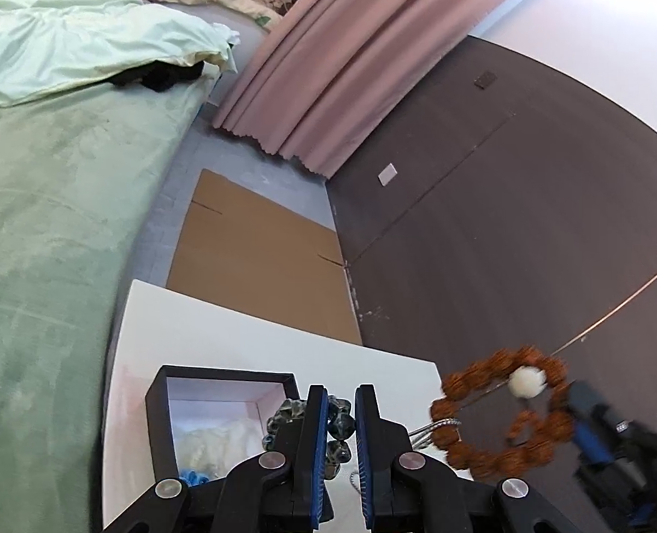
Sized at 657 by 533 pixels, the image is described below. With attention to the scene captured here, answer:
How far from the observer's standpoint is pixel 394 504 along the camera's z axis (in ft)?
0.191

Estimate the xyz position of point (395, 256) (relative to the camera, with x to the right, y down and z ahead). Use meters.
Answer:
(0.242, -0.039, 1.207)

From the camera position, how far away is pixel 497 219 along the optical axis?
907 millimetres

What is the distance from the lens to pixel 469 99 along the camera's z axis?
117.9cm

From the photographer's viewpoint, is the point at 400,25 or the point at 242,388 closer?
the point at 242,388

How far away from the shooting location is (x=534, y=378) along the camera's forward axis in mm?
149

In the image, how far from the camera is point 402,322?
3.476ft

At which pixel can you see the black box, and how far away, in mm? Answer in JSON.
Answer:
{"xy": [222, 382], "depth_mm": 219}

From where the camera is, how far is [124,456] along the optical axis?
0.172 m

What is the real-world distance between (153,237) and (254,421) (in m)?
0.804

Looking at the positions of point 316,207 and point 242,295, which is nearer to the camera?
point 242,295

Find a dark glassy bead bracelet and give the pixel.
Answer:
[339,423]

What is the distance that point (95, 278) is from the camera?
0.249 meters

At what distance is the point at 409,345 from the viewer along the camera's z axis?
999mm

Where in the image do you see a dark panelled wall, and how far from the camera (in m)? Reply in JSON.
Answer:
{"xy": [528, 235], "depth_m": 0.805}

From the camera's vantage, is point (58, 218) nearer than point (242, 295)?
Yes

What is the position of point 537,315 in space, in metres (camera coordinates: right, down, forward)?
(0.513, 0.108, 0.706)

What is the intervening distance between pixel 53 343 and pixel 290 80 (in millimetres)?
1474

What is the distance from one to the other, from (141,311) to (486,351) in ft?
2.616

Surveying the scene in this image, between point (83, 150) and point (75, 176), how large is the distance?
0.057 metres
